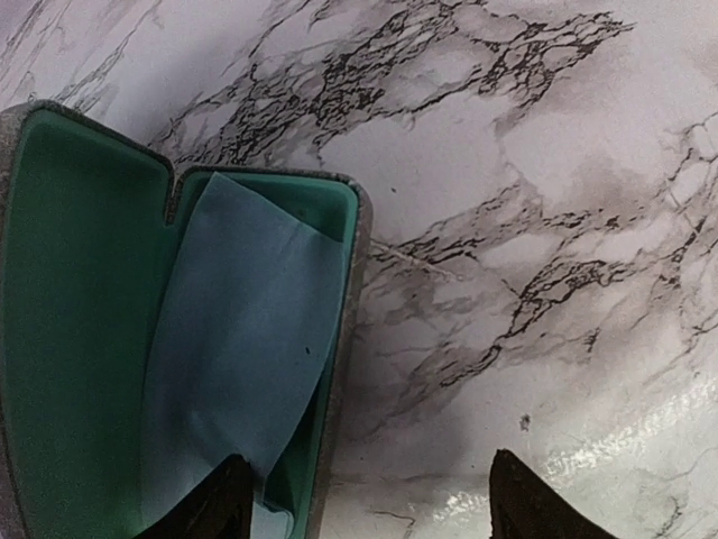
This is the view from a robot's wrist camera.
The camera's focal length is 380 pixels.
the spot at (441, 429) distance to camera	11 cm
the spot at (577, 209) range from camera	10 cm
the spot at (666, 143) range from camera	9 cm
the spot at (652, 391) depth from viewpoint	9 cm
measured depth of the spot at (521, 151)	11 cm
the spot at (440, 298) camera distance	11 cm
